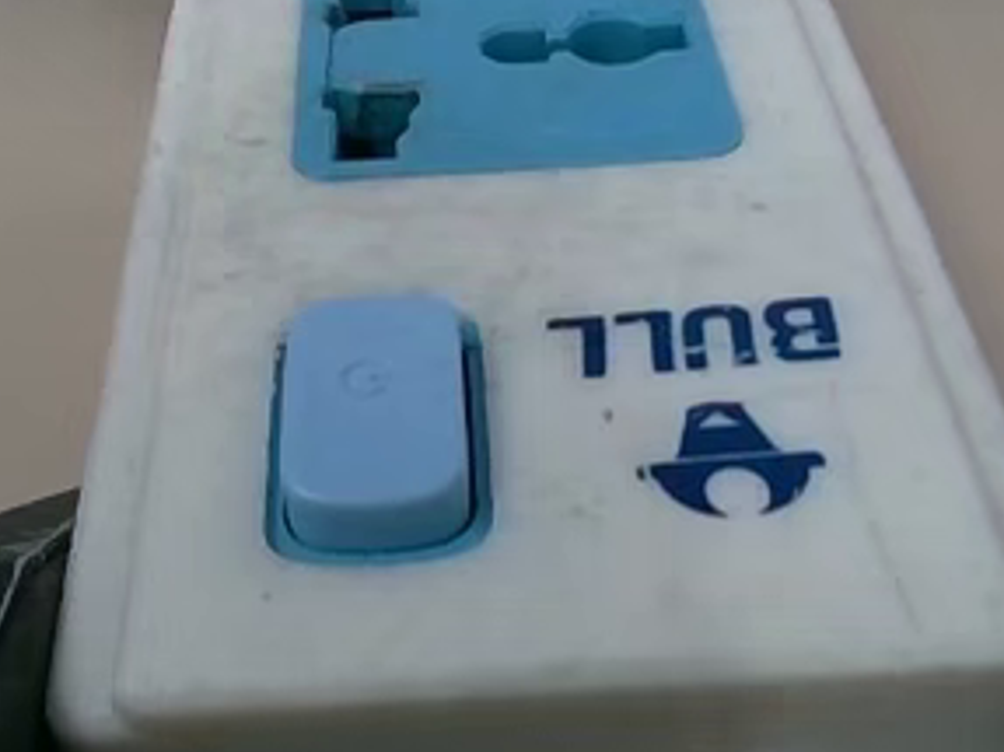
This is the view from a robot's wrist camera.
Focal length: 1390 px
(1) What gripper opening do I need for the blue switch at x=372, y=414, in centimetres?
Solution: about 1.1 cm
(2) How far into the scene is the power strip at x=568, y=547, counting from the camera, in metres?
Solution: about 0.073 m
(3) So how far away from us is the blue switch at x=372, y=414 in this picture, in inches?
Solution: about 3.0 in
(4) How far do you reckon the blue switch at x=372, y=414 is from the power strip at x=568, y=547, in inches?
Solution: about 0.5 in
